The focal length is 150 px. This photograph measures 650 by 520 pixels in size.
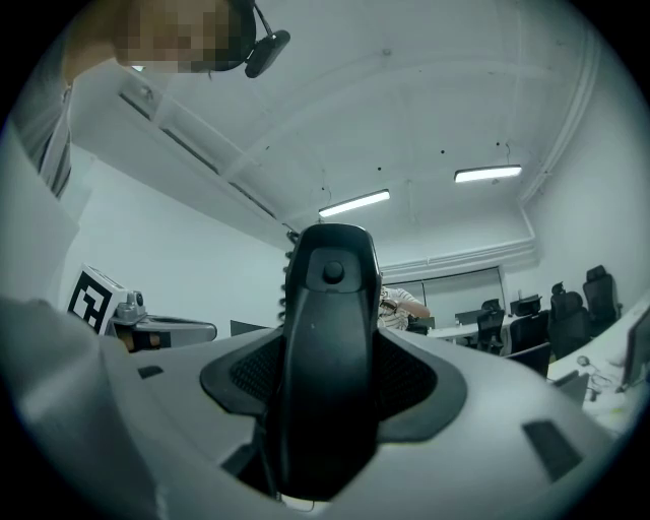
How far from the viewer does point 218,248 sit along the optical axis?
2019 mm

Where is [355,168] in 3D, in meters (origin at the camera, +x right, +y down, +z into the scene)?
(0.445, -1.468, 2.328)

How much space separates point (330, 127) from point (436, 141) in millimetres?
1567

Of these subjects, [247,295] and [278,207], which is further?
[278,207]

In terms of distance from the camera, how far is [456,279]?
2.723m

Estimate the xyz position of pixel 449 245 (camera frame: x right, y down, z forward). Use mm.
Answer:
(2397, -217, 2596)

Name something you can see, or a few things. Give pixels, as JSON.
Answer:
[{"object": "handset", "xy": [328, 345]}]

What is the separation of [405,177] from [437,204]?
3.907 ft

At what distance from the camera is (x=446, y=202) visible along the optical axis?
8.748 ft

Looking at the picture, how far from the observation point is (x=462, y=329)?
6.387 ft

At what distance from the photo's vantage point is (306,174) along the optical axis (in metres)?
2.483

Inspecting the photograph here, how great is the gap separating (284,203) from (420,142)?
2.808m

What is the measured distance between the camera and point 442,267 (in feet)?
8.623

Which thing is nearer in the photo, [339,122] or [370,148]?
[339,122]

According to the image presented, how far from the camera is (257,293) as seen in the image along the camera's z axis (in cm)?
245.5

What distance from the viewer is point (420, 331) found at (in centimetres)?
160.7

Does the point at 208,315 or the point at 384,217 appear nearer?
the point at 208,315

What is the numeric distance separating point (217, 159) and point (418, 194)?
3728mm
